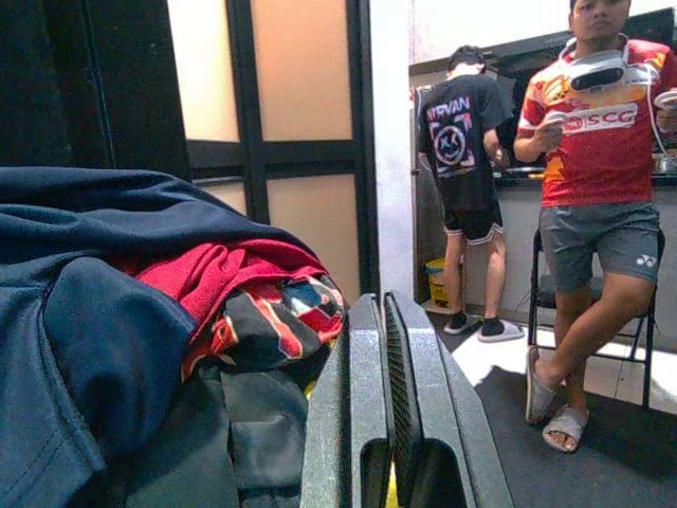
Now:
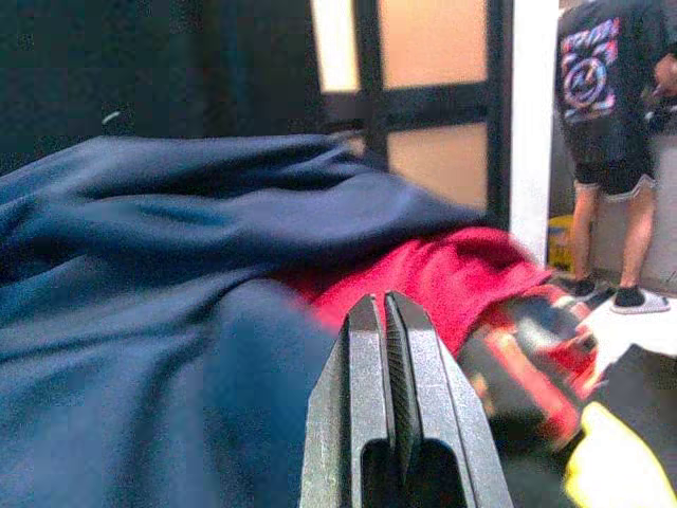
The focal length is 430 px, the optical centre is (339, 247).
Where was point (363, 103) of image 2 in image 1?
[242, 152]
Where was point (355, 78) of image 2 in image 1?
[235, 132]
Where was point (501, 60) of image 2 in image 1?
[364, 123]
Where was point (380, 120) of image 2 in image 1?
[258, 168]
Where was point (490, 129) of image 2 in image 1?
[358, 180]
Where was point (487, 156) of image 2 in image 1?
[355, 202]
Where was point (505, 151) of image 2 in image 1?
[370, 199]
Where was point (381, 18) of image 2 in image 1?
[259, 82]
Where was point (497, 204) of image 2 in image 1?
[367, 244]
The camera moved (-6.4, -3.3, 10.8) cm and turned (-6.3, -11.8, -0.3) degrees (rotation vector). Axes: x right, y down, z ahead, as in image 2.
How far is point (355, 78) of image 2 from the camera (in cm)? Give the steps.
In image 1: (235, 132)
Lens distortion: small
Corrected for the turn = (235, 132) rotated by (6.3, 11.8, 0.3) degrees = (324, 83)
Parallax in x = 324 - 355 = -31 px
Pixels from centre = 324 - 339 = -15 px
Depth = (focal length · move right - pixels from centre · move ahead) / parallax = (430 · (-6.4) - (-15) · 10.8) / (-31) = (-2752 - (-162)) / (-31) = -2590 / (-31) = 83.5 cm
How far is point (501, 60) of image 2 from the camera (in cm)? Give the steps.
In image 1: (364, 123)
Lens distortion: small
Corrected for the turn = (364, 123) rotated by (6.3, 11.8, 0.3) degrees = (459, 65)
Parallax in x = 459 - 501 = -42 px
Pixels from centre = 459 - 339 = 120 px
Depth = (focal length · move right - pixels from centre · move ahead) / parallax = (430 · (-6.4) - 120 · 10.8) / (-42) = (-2752 - 1296) / (-42) = -4048 / (-42) = 96.4 cm
